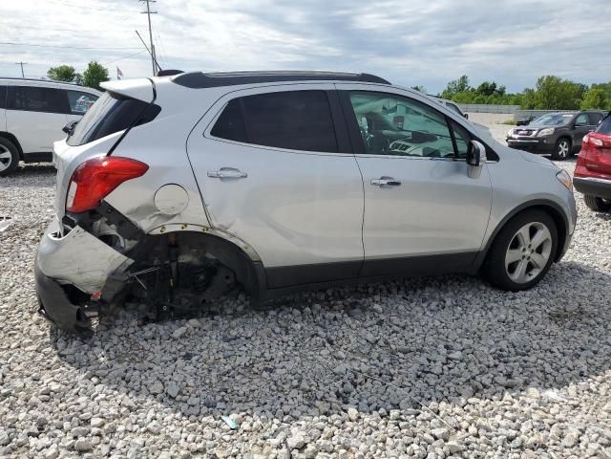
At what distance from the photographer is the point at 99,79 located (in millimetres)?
74500

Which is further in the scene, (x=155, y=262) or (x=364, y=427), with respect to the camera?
(x=155, y=262)

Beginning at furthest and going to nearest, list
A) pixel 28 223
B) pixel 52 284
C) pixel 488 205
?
pixel 28 223 > pixel 488 205 > pixel 52 284

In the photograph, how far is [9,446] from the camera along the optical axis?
240 cm

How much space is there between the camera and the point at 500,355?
332 centimetres

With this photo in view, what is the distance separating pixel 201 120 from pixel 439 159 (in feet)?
5.94

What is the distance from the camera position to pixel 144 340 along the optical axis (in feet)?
11.1

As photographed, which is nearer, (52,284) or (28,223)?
(52,284)

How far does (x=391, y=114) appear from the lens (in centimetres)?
384

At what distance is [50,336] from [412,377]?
2.44m

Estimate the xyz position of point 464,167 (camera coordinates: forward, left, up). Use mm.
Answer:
(3883, -1240, 480)

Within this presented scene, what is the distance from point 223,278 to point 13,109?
8.76 meters

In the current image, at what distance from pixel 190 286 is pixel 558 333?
269 centimetres

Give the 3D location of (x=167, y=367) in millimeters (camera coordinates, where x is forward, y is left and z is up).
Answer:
(3086, 855, -855)

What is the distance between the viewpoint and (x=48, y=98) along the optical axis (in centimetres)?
1038

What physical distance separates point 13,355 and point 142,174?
145 cm

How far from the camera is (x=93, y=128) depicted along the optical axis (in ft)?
10.7

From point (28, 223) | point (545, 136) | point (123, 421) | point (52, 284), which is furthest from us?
point (545, 136)

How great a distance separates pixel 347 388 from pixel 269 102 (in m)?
1.92

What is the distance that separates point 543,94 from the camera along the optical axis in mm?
72188

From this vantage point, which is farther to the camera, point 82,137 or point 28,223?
point 28,223

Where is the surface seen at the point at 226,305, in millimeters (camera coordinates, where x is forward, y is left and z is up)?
(3902, 617, -595)

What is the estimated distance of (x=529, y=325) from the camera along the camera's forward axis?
12.3 feet
